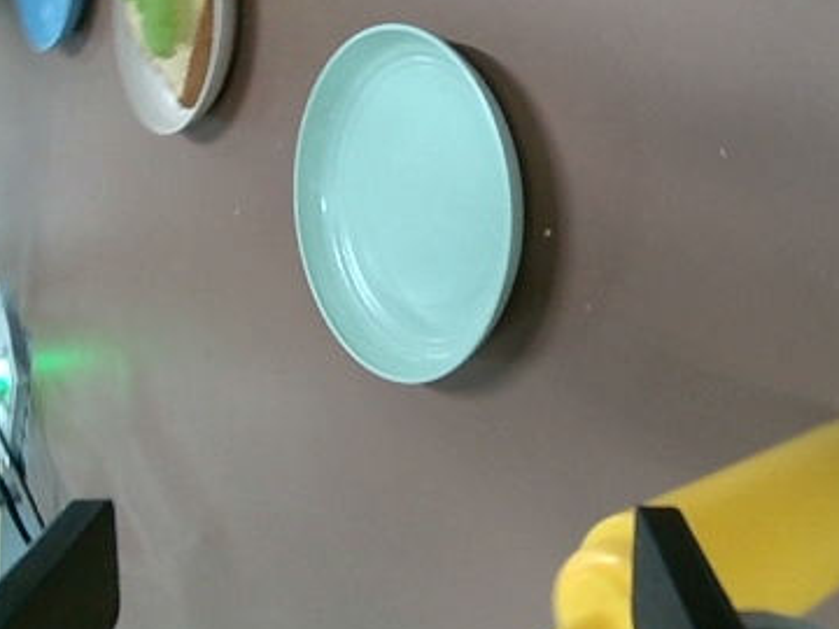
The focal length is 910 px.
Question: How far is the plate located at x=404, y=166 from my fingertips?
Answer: The plate located at x=404, y=166 is located 368 mm from the end effector's fingertips.

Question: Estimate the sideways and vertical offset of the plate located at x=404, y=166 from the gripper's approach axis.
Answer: The sideways and vertical offset from the gripper's axis to the plate located at x=404, y=166 is 9 mm left and 37 mm up.

